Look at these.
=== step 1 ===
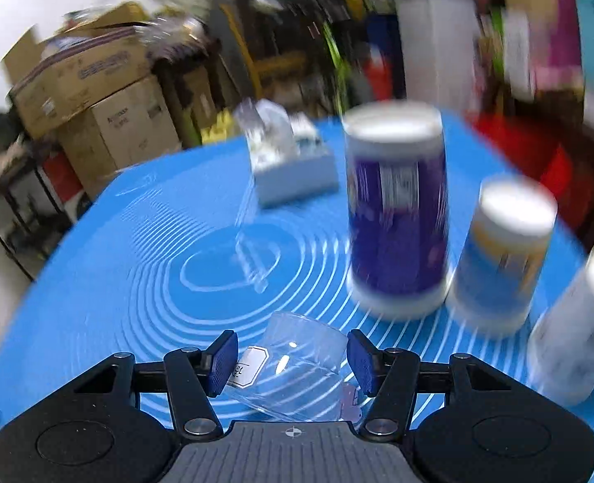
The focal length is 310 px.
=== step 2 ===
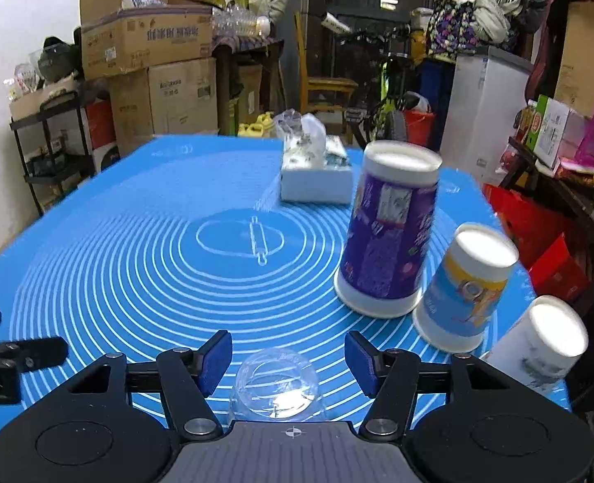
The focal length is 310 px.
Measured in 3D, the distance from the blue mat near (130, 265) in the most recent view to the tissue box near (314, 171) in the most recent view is twenty-three centimetres.
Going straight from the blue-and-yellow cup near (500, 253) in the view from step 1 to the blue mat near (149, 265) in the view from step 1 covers thirty-one centimetres.
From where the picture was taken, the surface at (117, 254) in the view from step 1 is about thirty-four centimetres away.
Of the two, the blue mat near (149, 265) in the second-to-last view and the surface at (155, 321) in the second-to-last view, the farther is the blue mat near (149, 265) in the second-to-last view.
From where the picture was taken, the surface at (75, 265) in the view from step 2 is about twenty-eight centimetres away.
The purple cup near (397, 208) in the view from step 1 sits sixteen centimetres from the camera.
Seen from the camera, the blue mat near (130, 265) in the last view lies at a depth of twenty-eight centimetres.
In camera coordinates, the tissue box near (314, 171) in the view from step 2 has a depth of thirty-seven centimetres.
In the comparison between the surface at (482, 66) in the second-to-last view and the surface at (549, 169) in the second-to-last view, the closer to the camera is the surface at (549, 169) in the second-to-last view.
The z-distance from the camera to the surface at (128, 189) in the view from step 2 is forty-two centimetres.
